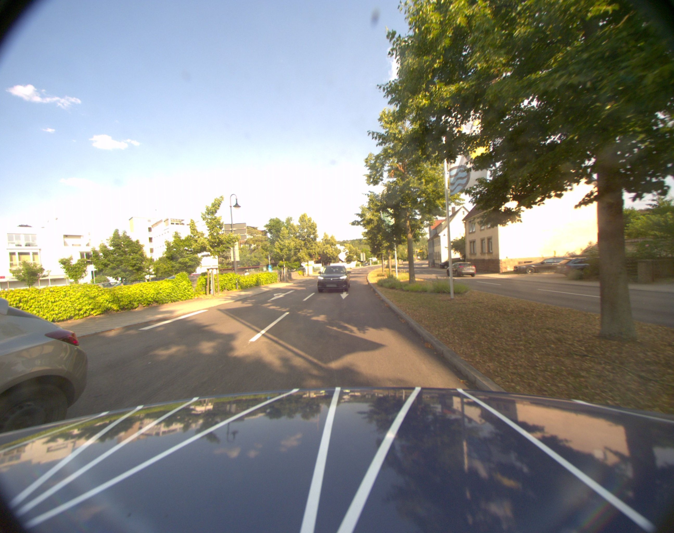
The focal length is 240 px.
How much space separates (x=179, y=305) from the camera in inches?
435

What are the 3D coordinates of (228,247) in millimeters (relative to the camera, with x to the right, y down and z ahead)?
(-6144, -1236, 13290)

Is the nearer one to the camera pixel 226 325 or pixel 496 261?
pixel 226 325

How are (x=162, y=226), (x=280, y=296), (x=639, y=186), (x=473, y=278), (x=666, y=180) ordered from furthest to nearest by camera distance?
(x=162, y=226)
(x=473, y=278)
(x=280, y=296)
(x=639, y=186)
(x=666, y=180)

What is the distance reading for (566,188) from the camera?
308 centimetres

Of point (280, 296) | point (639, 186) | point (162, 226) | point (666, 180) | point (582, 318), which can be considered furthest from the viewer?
point (162, 226)

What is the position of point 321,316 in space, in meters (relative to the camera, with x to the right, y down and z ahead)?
(-0.58, 1.58, 7.87)

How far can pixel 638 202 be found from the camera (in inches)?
111

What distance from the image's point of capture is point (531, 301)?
9.31m

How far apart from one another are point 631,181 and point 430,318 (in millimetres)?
4661

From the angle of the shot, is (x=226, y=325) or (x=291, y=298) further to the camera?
(x=291, y=298)

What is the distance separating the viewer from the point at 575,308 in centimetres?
785

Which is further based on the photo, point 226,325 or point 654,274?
point 654,274

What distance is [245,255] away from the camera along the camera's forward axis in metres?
79.5

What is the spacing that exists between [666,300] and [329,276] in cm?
1370

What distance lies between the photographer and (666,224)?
13820mm

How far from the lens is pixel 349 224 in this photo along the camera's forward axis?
14.6m

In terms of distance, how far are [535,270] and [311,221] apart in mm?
27316

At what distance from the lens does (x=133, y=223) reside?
75.6 metres

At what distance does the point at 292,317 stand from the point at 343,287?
657 centimetres

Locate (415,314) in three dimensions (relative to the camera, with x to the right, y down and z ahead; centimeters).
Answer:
(232, 136, 713)

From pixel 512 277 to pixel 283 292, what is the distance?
20064mm

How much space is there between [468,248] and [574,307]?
89.5 ft
